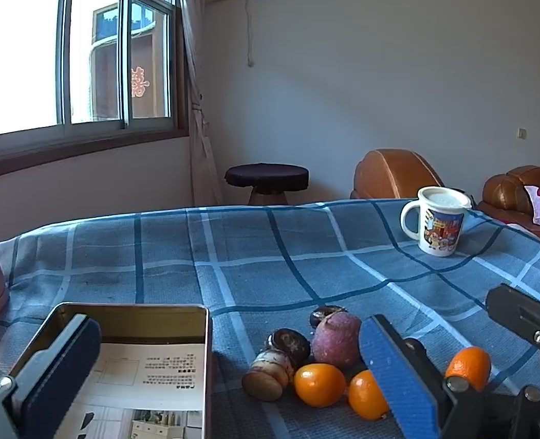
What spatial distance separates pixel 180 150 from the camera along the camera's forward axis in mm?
2259

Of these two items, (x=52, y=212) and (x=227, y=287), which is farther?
(x=52, y=212)

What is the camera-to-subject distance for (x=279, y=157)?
259.7 cm

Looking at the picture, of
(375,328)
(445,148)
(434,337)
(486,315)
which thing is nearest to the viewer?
(375,328)

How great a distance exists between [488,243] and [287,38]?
7.785ft

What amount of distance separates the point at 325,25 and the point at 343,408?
2640 mm

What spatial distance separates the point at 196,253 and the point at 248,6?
2.589 meters

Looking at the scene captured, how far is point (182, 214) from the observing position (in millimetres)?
466

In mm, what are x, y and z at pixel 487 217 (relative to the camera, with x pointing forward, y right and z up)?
(505, 428, 6)

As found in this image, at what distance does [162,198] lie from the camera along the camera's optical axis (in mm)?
2068

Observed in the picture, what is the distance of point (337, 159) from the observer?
2509mm

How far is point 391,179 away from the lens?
1375 millimetres

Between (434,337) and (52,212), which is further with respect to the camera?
(52,212)

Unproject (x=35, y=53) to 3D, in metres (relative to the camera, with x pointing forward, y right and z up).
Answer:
(0.962, -1.009, 0.766)

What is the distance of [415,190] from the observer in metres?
1.291

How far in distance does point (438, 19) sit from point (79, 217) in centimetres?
294.0

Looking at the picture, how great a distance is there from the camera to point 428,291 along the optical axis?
0.367 m

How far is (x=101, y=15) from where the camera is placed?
1.331m

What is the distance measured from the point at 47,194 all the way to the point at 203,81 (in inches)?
65.94

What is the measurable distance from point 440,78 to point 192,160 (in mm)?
2168

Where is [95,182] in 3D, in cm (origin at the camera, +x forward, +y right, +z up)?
(139.6, -87.0, 19.4)

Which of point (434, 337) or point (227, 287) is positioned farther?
point (227, 287)

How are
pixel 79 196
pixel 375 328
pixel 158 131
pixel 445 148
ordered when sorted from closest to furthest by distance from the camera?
pixel 375 328, pixel 79 196, pixel 158 131, pixel 445 148
